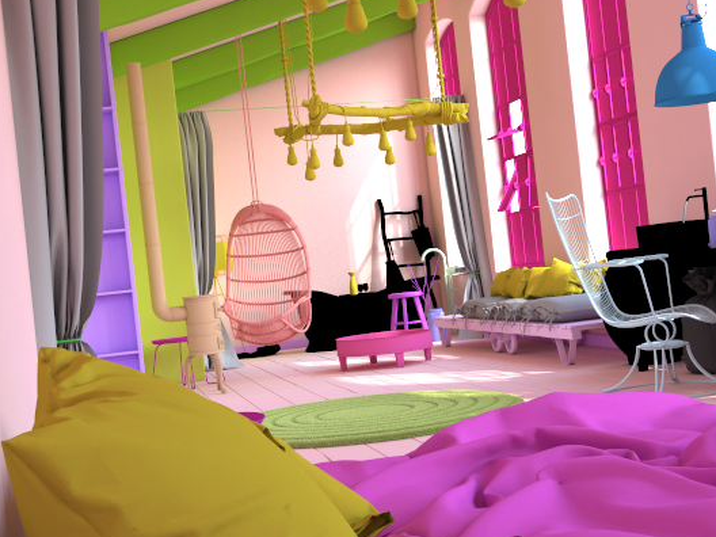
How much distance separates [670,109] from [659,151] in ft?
1.22

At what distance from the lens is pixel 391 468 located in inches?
111

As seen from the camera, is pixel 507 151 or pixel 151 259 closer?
pixel 151 259

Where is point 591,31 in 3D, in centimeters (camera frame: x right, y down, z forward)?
(205, -208, 1061)

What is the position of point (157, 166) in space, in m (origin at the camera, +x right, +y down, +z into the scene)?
(-1.90, -0.97, 11.43)

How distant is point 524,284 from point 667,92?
13.8 feet

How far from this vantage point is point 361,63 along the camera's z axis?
15.2 meters

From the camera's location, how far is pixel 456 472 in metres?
2.94

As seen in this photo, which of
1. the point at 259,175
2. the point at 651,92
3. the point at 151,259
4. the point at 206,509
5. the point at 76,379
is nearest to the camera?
the point at 206,509

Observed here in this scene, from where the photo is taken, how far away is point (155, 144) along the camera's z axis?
37.5ft

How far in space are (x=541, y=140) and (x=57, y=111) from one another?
292 inches

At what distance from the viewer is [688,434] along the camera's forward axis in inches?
118

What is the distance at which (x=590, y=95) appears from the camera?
1067 cm

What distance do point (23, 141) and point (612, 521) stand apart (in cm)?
302

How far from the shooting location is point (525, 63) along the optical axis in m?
11.6

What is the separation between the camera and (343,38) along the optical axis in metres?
15.0

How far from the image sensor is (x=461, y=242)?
44.4 feet

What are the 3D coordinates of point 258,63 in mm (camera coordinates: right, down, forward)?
(-1224, -2520, 14759)

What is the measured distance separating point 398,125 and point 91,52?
6384 mm

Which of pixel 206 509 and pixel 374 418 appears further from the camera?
pixel 374 418

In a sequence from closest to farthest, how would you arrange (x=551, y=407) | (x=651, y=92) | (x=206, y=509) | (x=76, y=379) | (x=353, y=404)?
1. (x=206, y=509)
2. (x=76, y=379)
3. (x=551, y=407)
4. (x=353, y=404)
5. (x=651, y=92)

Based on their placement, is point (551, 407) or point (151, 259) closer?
point (551, 407)

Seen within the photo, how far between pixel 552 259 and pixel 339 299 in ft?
10.1
